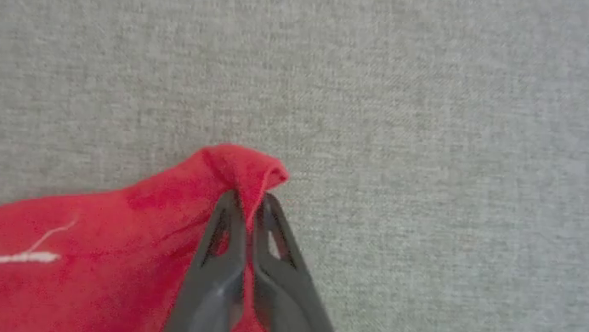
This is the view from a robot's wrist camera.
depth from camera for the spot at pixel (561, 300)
The depth is 5.3 inches.
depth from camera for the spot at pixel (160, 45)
The depth is 4.5 inches.
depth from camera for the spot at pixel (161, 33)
The depth is 4.5 inches.
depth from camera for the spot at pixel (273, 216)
The depth is 3.7 inches.
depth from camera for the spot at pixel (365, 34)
The depth is 5.1 inches.
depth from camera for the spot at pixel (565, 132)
The depth is 5.6 inches.
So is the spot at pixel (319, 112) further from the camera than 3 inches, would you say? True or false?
True.
